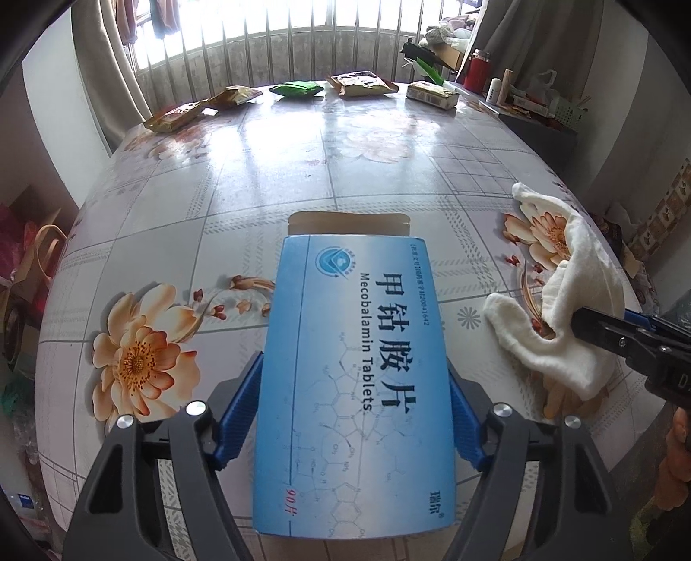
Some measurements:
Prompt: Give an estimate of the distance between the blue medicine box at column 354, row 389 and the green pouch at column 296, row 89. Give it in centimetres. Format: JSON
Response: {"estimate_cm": 41.2}

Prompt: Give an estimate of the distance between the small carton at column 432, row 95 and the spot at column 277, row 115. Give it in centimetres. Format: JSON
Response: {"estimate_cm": 23.7}

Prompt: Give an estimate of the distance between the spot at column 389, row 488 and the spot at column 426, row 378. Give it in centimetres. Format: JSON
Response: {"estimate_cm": 4.1}

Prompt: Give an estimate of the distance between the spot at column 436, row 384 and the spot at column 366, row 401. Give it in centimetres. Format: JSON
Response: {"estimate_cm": 2.6}

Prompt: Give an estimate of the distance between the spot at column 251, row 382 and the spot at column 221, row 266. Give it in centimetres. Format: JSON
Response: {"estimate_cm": 9.1}

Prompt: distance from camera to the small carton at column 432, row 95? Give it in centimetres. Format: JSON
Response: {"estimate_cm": 31.3}

